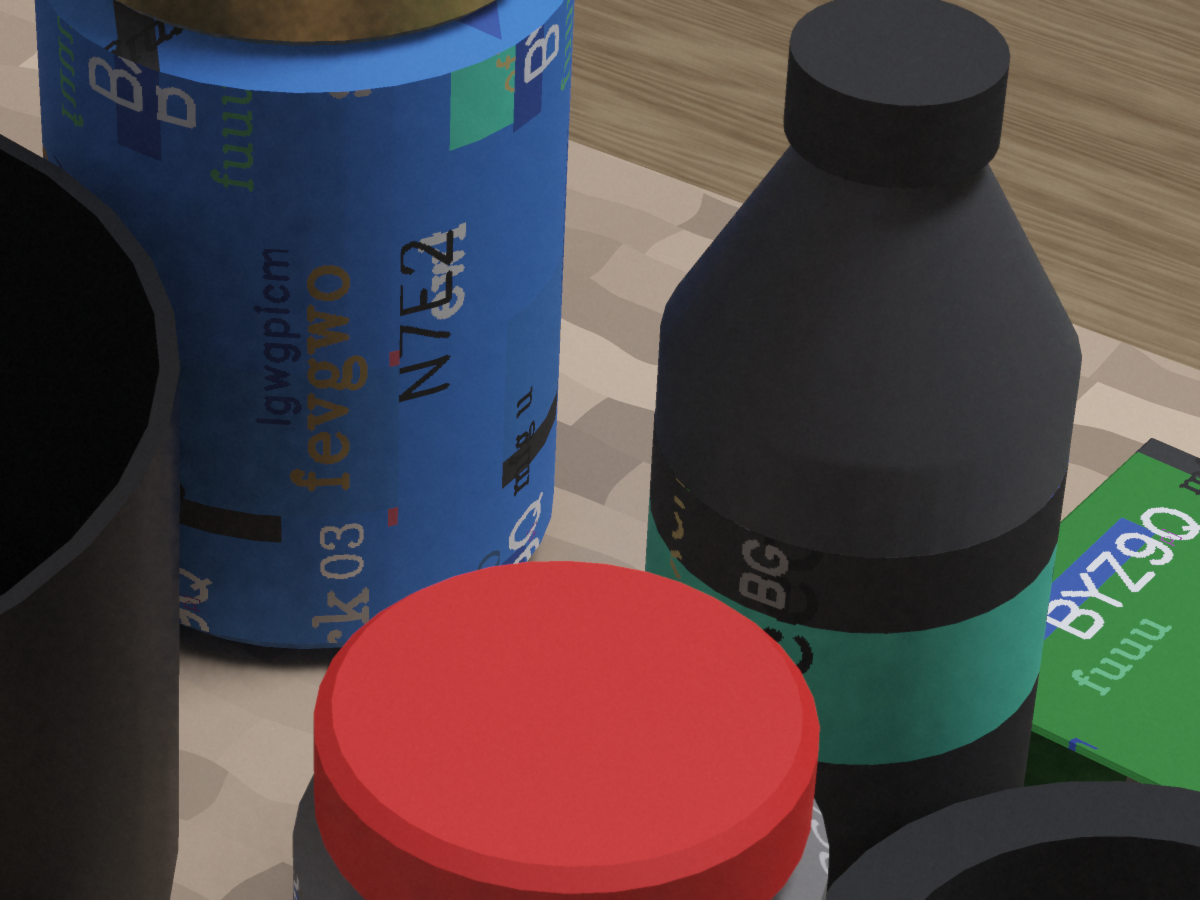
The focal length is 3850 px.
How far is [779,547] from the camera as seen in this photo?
21.24 inches

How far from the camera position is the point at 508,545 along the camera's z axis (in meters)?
0.668

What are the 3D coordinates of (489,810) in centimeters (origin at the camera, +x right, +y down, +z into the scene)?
(-1.2, 3.8, 41.1)

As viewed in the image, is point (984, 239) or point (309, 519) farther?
point (309, 519)

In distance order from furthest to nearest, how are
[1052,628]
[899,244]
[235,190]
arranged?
[1052,628] > [235,190] > [899,244]

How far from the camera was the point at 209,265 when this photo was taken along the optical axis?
2.010 ft

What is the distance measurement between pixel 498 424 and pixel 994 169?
1851 millimetres

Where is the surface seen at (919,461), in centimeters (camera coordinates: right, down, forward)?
(4.4, 0.2, 52.8)

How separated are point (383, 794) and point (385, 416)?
0.223 m

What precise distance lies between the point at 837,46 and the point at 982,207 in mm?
30

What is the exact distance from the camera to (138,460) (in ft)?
1.798

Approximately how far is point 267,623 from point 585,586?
0.717ft

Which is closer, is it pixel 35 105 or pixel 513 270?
pixel 513 270

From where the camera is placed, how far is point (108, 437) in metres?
0.619

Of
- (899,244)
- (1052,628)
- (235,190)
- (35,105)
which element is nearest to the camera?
(899,244)

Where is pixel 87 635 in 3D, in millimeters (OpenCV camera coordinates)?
(-72, 26, 540)

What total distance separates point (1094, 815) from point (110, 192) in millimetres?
185

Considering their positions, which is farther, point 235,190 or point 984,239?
point 235,190

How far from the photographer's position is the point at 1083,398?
0.734 m

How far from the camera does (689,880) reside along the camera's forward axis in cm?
40.8

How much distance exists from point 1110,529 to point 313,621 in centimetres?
13.8

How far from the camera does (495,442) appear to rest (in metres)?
0.650

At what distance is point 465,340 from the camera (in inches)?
24.85
